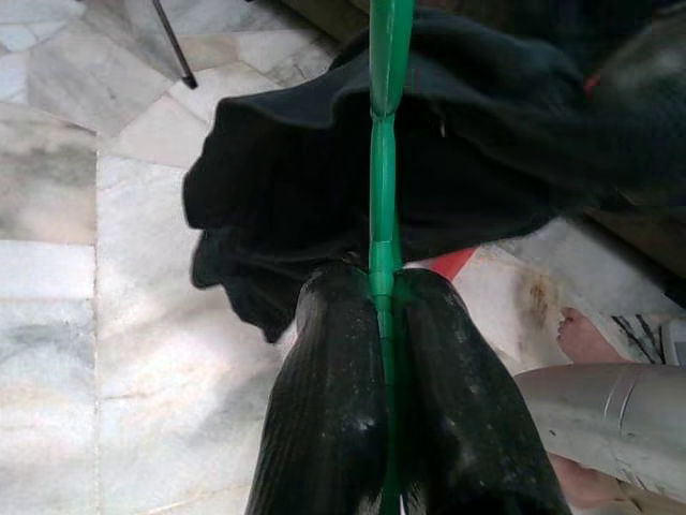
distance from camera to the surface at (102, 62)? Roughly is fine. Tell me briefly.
Estimated at 99 centimetres.

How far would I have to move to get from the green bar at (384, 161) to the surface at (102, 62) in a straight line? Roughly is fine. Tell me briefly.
About 114 centimetres.

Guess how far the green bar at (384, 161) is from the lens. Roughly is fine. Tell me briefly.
About 11 centimetres.

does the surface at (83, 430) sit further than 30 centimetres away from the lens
yes

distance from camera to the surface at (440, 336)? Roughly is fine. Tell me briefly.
Maybe 7 centimetres.

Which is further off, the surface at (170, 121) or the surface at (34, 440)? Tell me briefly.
That would be the surface at (170, 121).

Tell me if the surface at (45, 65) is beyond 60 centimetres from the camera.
yes

